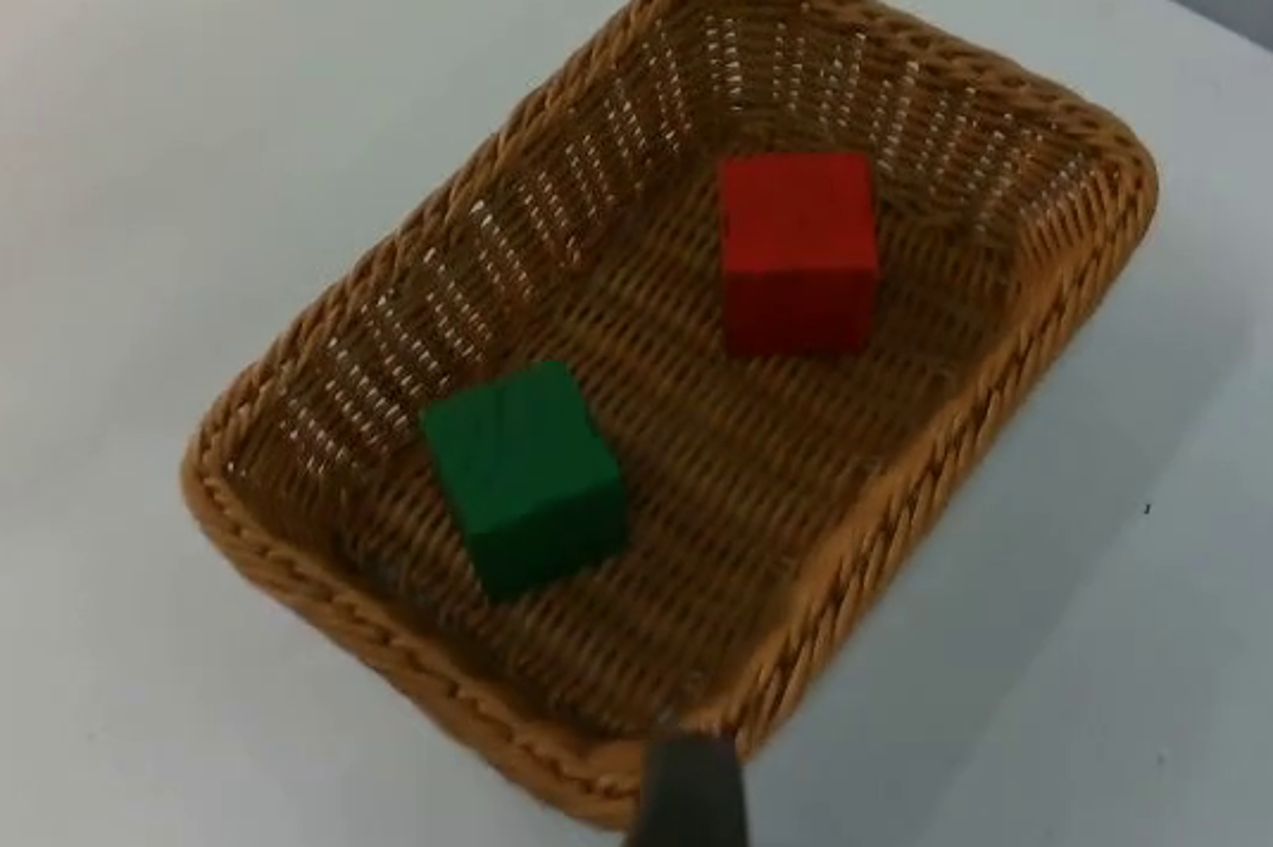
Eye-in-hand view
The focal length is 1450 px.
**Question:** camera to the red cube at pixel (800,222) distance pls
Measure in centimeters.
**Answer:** 46.6cm.

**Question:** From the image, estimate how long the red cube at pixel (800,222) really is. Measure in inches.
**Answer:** 2.6in.

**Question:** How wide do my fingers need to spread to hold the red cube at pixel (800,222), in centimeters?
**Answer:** 4.8cm.

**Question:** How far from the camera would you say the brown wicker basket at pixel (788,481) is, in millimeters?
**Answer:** 478mm.

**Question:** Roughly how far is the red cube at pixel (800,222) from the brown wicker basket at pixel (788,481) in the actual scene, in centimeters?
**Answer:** 8.5cm.

